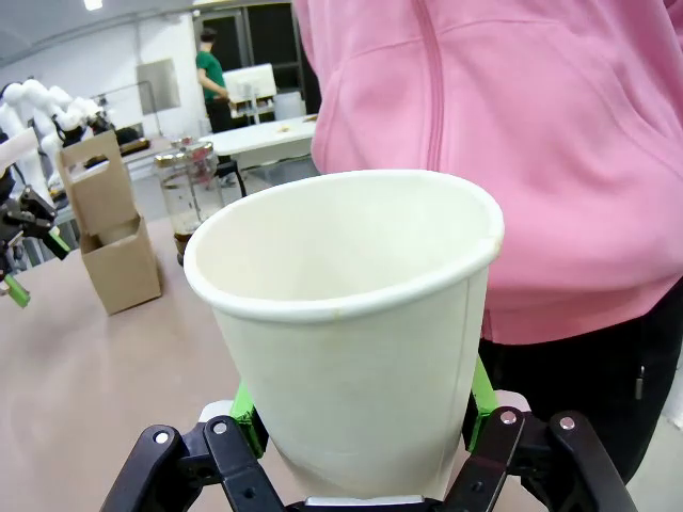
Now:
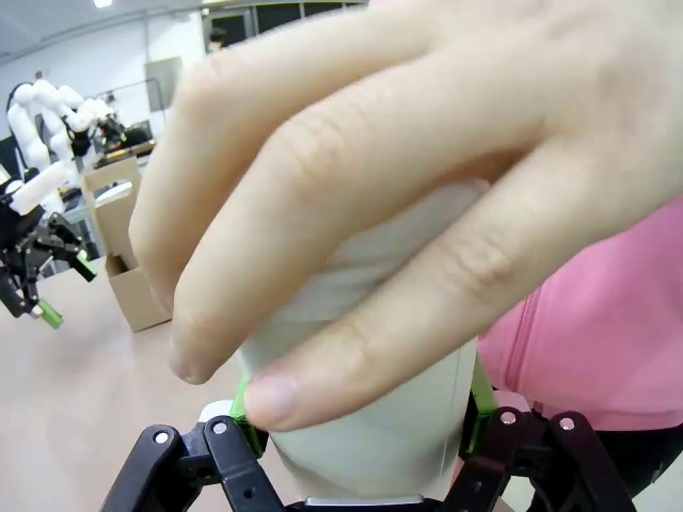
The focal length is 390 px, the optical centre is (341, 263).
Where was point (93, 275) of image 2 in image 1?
[65, 252]
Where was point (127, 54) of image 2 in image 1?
[119, 57]
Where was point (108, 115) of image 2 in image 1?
[97, 113]
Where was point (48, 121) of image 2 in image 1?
[39, 122]
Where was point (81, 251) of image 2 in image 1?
[54, 227]
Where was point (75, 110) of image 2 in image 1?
[65, 109]
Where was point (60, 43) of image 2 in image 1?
[51, 47]
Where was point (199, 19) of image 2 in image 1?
[190, 21]
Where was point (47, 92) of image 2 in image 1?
[36, 89]
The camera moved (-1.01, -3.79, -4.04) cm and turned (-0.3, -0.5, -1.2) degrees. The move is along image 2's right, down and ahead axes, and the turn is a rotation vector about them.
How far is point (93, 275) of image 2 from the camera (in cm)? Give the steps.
In image 1: (65, 252)
Lens distortion: too large to triangulate
Estimated depth ≈ 43.9 cm
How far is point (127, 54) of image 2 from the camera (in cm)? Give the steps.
In image 1: (119, 57)
Lens distortion: too large to triangulate
Estimated depth ≈ 474.2 cm
